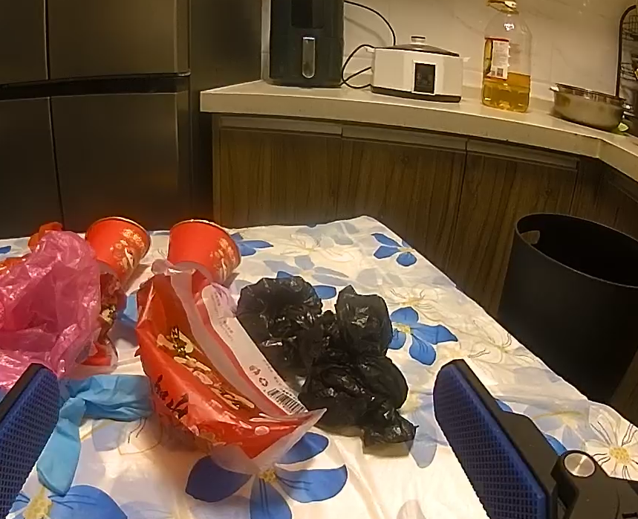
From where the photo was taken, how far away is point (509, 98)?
4.074 ft

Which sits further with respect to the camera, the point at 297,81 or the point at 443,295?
the point at 297,81

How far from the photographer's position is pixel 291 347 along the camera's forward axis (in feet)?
1.161

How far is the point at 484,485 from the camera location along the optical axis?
88 millimetres

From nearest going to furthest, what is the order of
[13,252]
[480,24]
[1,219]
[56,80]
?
1. [13,252]
2. [56,80]
3. [1,219]
4. [480,24]

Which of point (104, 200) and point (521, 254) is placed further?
point (104, 200)

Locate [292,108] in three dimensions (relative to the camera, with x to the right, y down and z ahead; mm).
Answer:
(-55, -345, 1012)

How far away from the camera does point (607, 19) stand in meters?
1.252

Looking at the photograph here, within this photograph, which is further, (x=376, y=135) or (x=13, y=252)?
(x=376, y=135)

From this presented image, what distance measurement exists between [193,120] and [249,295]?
76.4 centimetres

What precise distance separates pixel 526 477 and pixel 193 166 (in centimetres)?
108.0

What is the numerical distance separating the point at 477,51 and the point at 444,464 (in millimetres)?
1450

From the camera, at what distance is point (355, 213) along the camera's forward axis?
1.111 m

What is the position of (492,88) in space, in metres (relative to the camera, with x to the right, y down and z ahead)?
(0.537, -0.499, 1.249)

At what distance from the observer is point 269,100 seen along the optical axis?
101.1 centimetres

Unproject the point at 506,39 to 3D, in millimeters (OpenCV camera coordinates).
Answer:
(578, -632, 1168)

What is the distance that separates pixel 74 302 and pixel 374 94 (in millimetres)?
1111

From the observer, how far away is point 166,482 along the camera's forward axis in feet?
0.830

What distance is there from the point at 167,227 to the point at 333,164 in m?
0.424

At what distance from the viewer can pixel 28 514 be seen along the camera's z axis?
19.8 cm

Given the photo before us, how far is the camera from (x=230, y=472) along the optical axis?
0.272 metres

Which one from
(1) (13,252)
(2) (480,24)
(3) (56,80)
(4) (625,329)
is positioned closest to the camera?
(4) (625,329)

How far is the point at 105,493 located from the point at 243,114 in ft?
3.126
